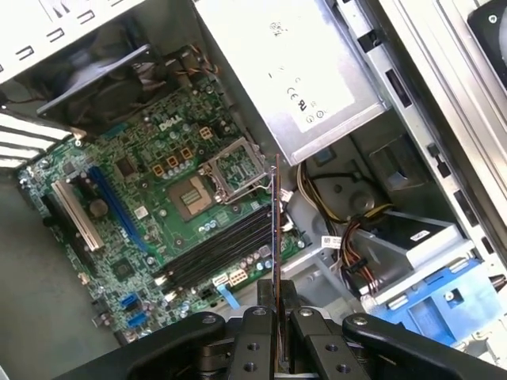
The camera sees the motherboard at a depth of 36 cm.
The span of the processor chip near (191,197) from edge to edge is 4 cm.
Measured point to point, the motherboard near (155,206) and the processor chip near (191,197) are 4 cm apart.
